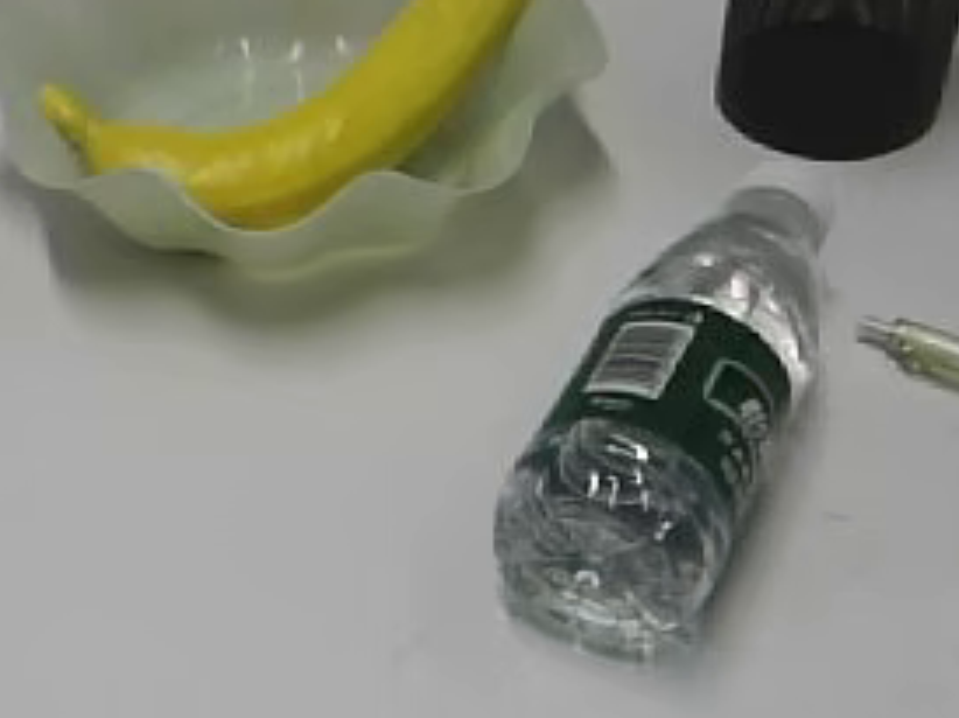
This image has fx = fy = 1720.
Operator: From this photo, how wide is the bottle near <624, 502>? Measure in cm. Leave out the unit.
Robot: 5.5
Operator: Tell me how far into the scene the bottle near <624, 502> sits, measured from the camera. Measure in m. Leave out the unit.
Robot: 0.419
